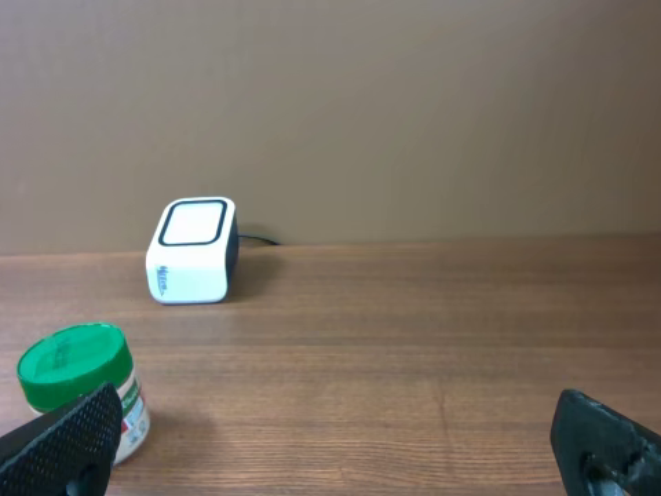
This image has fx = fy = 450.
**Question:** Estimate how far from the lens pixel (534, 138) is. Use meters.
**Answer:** 0.575

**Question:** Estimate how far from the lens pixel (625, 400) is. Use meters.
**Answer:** 0.343

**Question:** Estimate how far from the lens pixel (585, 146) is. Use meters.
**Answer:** 0.578

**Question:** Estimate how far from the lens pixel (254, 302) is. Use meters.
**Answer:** 0.511

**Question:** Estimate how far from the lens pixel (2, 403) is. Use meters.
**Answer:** 0.380

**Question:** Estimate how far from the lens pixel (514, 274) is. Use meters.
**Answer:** 0.536

